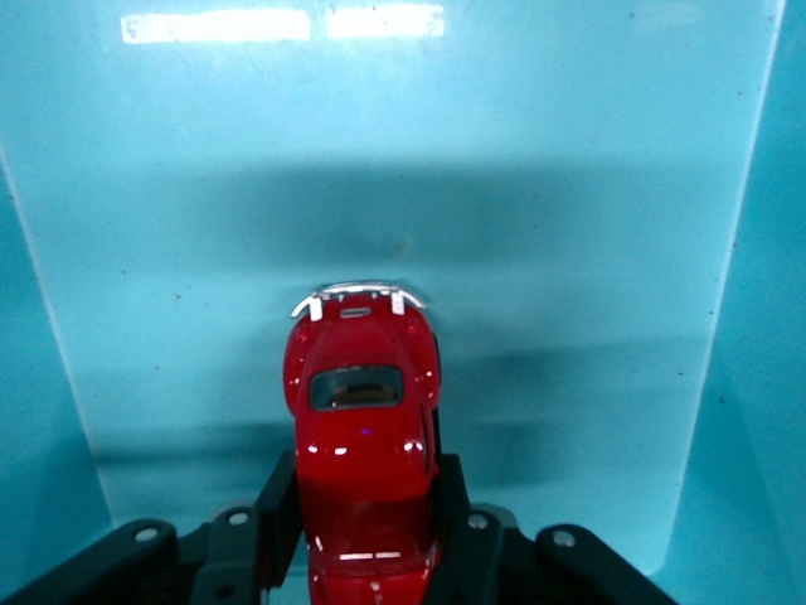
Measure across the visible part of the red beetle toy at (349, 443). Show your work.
Real size ~ 3.9 cm
Opposite edges: (296, 443), (437, 443)
Apparent size = 437 - 296 = 141 px
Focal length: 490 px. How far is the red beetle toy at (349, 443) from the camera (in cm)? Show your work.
Distance = focal length * real size / apparent size = 490 * 3.9 / 141 = 13.6 cm
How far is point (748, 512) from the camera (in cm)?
15.5
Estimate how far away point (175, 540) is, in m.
0.113
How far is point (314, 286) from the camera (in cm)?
15.3
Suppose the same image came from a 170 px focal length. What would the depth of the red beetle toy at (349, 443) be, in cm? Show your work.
Distance = focal length * real size / apparent size = 170 * 3.9 / 141 = 4.7 cm
